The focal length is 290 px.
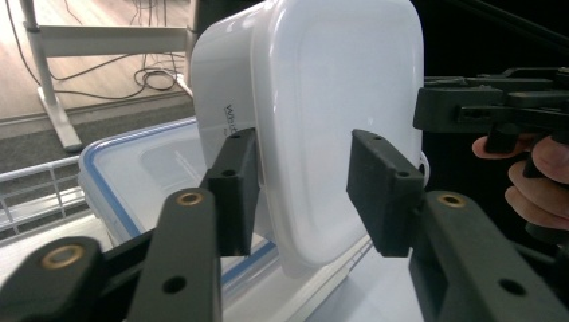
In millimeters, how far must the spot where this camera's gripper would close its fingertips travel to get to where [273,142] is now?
11

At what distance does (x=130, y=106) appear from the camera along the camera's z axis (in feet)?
5.345

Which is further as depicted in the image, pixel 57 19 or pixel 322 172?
pixel 57 19

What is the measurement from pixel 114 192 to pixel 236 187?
12.9 cm

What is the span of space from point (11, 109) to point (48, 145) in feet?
0.991

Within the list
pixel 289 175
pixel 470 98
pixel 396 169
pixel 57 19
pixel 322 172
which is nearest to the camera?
pixel 396 169

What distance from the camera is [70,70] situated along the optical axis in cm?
168.4

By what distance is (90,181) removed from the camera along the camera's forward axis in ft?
0.571

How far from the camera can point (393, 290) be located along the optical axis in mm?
484

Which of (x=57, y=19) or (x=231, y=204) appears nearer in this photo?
(x=231, y=204)

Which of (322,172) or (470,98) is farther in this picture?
(470,98)

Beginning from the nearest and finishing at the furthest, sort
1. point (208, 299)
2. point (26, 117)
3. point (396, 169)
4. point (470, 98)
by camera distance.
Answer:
point (208, 299) < point (396, 169) < point (470, 98) < point (26, 117)

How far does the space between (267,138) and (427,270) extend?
0.070 m

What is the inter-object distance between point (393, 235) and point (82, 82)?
2.012 metres

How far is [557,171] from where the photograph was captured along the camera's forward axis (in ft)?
0.540

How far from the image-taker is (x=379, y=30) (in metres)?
0.161

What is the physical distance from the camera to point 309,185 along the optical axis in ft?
0.428

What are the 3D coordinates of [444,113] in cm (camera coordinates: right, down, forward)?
(9.9, -3.0, 17.9)

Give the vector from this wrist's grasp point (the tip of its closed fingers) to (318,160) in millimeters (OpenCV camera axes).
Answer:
(11, 4, 29)

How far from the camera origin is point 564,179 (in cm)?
16.5

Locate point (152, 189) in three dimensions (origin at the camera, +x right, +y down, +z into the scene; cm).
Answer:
(-8.4, 1.8, 18.4)

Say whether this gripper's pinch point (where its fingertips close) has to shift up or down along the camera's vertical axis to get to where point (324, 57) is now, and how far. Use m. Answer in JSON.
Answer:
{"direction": "up", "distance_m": 0.043}

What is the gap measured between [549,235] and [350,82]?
172mm

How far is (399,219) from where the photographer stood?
3.12 inches

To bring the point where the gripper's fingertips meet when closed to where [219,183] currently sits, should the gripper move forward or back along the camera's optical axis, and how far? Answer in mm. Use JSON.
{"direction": "back", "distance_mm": 28}

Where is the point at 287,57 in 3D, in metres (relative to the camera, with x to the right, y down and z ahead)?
(0.001, -0.039, 0.110)

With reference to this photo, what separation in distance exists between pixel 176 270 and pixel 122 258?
2.2cm
